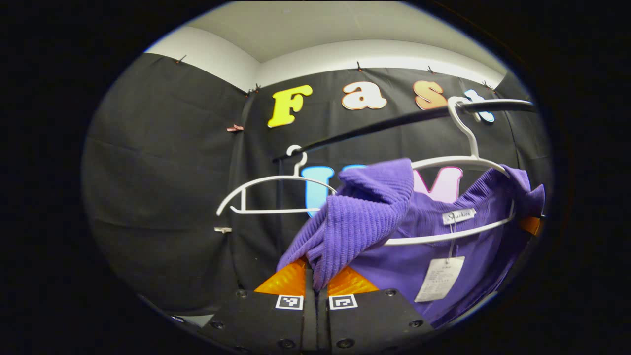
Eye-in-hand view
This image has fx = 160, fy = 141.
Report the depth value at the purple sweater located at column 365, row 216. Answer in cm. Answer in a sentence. The purple sweater located at column 365, row 216 lies at roughly 9.9 cm from the camera.
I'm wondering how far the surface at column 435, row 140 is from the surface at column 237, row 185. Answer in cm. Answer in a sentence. Going straight from the surface at column 237, row 185 to the surface at column 435, row 140 covers 110.6 cm.
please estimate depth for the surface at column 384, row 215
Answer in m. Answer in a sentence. The surface at column 384, row 215 appears at a camera distance of 0.098 m.
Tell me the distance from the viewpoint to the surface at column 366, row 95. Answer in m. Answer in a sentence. From where the picture was taken, the surface at column 366, row 95 is about 0.703 m away.
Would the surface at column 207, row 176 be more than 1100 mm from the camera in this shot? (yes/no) no
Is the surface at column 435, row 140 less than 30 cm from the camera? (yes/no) no
